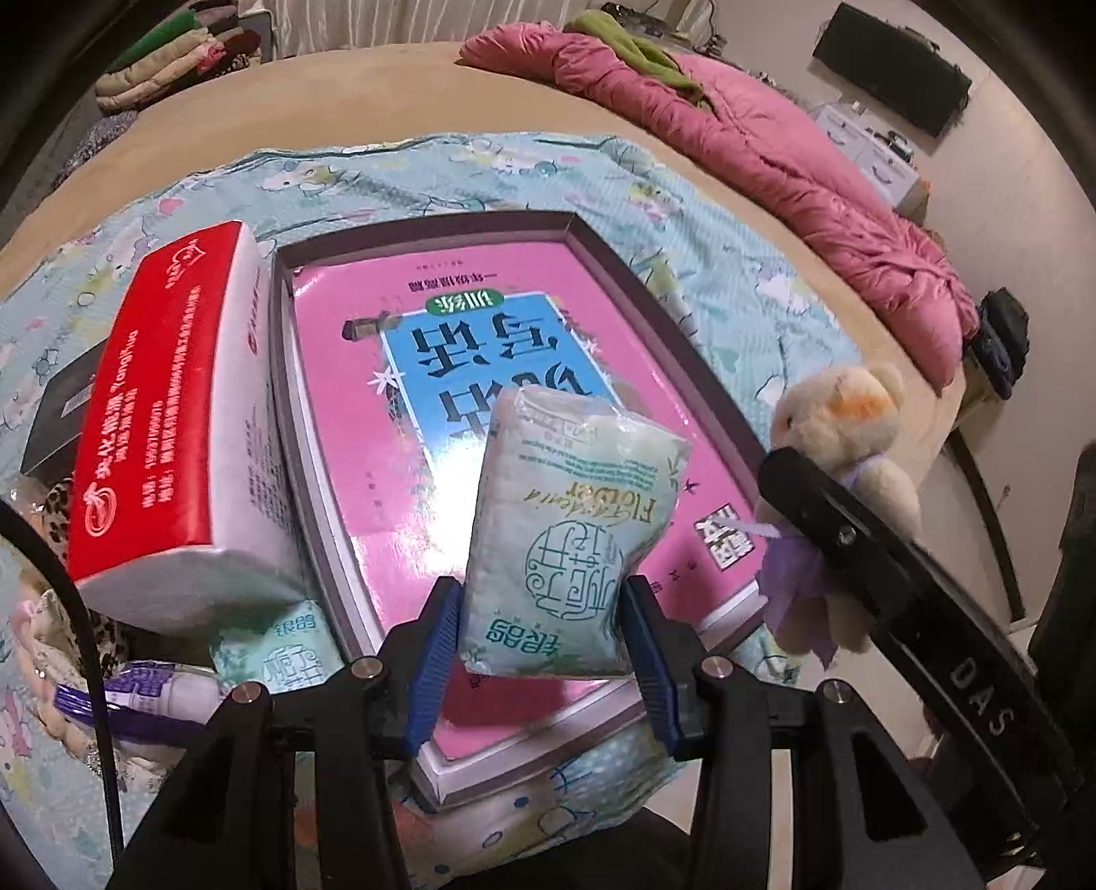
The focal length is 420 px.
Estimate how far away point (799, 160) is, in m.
0.48
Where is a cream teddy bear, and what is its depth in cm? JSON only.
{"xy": [843, 439], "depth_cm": 10.7}
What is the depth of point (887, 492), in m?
0.09
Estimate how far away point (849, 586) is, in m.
0.09
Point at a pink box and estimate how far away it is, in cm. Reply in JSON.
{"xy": [480, 384], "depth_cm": 22.1}
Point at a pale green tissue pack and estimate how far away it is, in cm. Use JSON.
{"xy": [573, 541], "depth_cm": 9.9}
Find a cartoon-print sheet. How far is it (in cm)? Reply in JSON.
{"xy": [603, 172], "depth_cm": 41.1}
